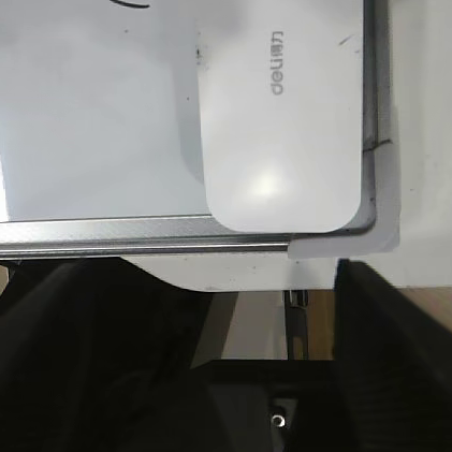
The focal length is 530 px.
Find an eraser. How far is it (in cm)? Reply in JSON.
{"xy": [282, 110], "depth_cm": 19.9}
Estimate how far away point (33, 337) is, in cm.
8.6
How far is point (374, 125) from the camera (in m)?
0.223
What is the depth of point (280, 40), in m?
0.194
